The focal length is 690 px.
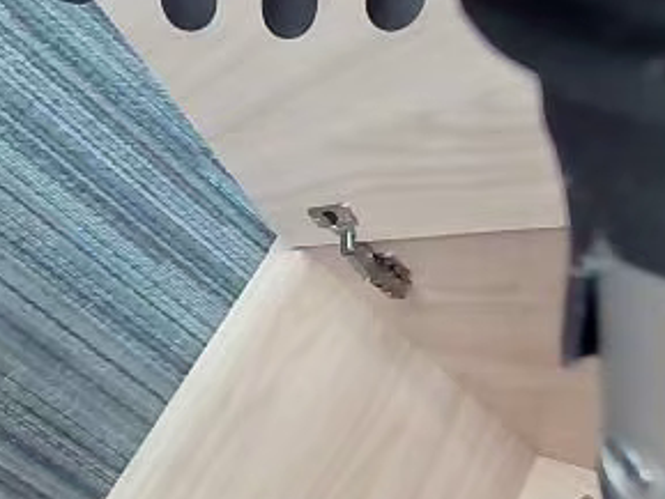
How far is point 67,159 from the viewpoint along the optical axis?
24.32 inches

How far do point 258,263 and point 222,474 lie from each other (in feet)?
0.674

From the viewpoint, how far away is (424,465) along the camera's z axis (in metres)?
0.719

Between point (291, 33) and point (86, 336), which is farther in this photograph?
point (86, 336)

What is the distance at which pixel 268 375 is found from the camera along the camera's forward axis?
636 mm

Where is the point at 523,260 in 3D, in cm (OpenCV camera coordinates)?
(12.2, 0.5, 46.7)

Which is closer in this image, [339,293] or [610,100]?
[610,100]

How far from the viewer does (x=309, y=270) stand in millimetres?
663

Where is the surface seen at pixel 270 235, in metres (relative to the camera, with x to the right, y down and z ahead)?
(-0.065, -0.016, 0.727)

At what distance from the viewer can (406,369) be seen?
0.710 m

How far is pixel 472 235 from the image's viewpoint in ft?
1.558

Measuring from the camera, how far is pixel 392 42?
0.378 m

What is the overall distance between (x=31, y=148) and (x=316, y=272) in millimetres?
286

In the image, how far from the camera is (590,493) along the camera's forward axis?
0.733 meters

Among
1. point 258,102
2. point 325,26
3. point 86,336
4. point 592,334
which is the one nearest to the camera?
point 592,334

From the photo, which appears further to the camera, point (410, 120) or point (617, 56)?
point (410, 120)

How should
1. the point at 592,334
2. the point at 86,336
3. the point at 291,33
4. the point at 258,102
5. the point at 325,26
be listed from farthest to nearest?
1. the point at 86,336
2. the point at 258,102
3. the point at 325,26
4. the point at 291,33
5. the point at 592,334

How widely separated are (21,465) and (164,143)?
310 mm

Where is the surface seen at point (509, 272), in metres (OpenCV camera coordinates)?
(0.118, 0.013, 0.489)

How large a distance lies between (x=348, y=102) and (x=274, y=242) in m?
0.303

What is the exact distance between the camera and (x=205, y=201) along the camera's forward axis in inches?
27.17

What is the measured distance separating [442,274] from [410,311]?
105 millimetres

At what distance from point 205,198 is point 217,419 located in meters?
0.211
